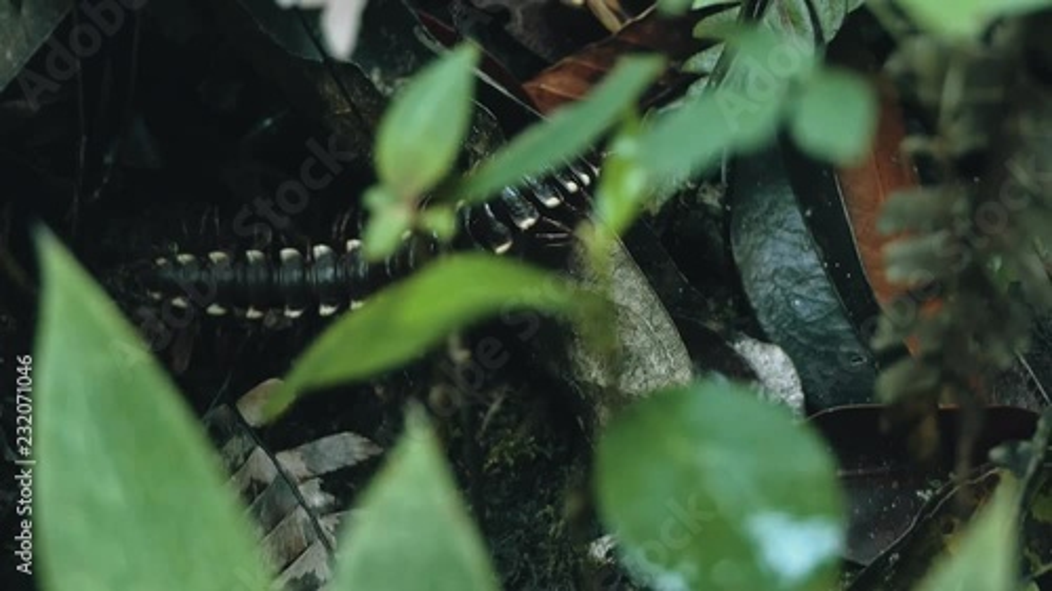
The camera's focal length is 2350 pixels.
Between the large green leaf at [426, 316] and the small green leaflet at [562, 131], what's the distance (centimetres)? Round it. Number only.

4

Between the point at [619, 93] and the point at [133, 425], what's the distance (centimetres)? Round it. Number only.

10

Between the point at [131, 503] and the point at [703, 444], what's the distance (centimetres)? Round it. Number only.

10

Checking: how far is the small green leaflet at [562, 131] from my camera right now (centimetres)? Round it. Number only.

40

